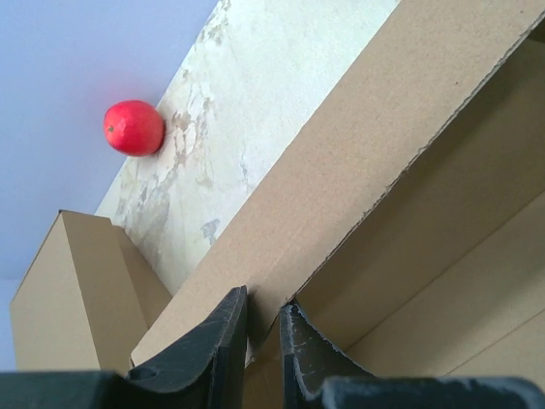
distance from fingertips to the red ball at pixel <134, 126> (cm) ... 43.4
